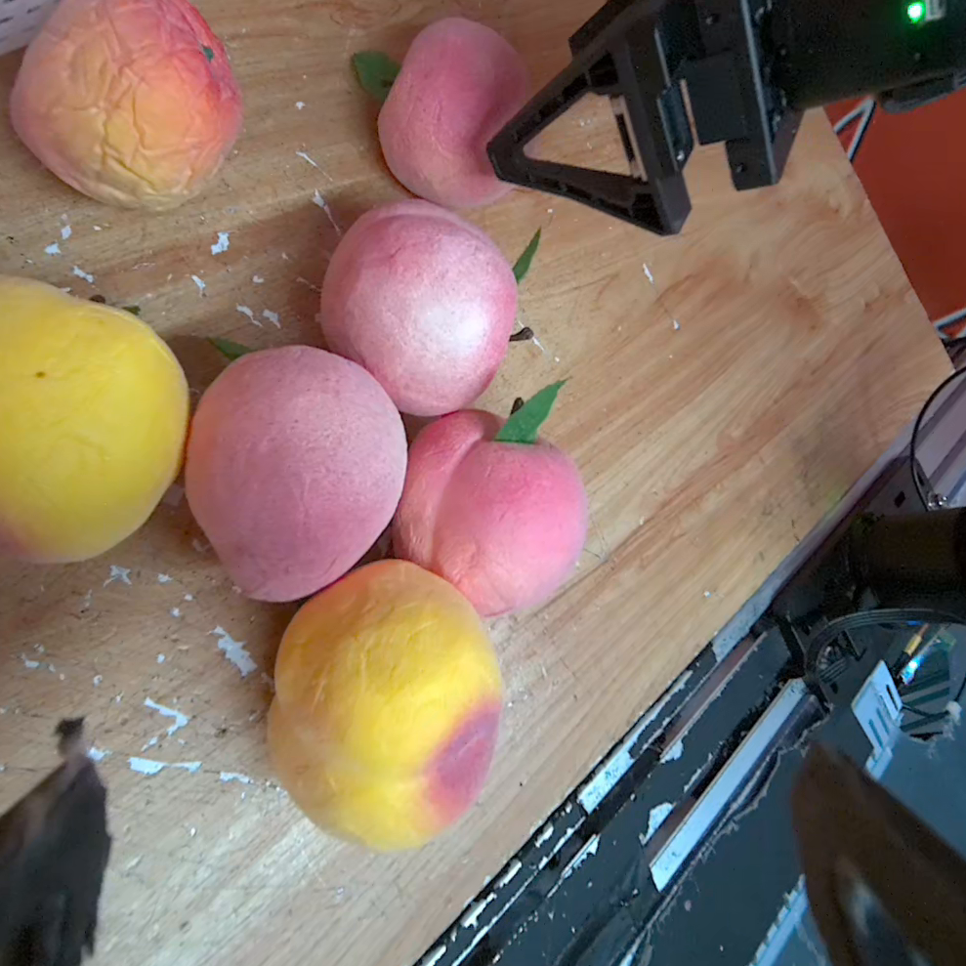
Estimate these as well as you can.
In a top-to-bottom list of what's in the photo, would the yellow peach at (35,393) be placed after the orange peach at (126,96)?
Yes
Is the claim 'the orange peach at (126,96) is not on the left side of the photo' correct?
No
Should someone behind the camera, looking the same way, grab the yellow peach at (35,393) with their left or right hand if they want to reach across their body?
Right
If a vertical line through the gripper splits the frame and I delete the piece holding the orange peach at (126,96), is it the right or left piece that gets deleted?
Left
